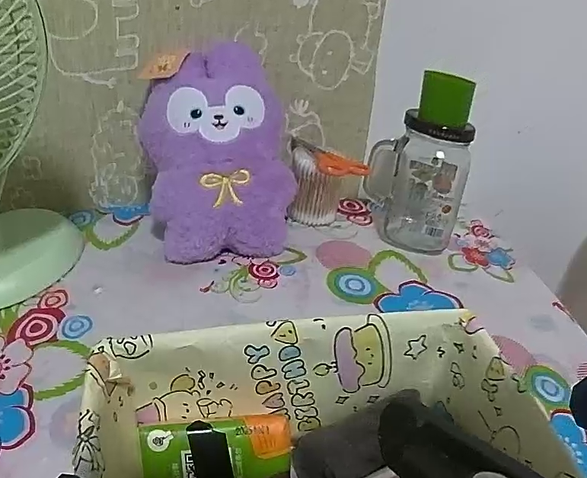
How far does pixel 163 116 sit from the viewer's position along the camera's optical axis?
417 millimetres

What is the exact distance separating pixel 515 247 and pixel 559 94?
10.16 inches

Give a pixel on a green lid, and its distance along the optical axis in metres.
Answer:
[448,99], 0.419 metres

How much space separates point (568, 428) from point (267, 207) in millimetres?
317

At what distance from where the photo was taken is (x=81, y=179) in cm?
50.3

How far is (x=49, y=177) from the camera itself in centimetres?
49.0

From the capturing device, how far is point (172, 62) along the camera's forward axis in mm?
433

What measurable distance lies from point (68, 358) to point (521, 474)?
322 millimetres

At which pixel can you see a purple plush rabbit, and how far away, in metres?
[220, 161], 0.409 metres

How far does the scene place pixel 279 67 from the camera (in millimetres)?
498

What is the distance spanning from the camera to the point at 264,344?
0.690 feet

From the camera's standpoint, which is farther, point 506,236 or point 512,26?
point 506,236

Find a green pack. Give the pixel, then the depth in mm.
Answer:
(164, 474), 188 mm

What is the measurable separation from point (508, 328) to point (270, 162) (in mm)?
265

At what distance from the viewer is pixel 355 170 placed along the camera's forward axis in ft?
1.484

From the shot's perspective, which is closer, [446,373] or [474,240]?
[446,373]

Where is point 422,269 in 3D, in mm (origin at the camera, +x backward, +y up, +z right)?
(-458, -27, 129)

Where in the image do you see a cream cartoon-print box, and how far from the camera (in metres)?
[266, 351], 0.211 metres

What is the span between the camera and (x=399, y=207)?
0.467 m

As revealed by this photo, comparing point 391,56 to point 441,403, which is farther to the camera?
point 391,56

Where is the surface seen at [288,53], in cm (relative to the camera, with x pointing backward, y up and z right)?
(-49.2, 20.7, -0.4)
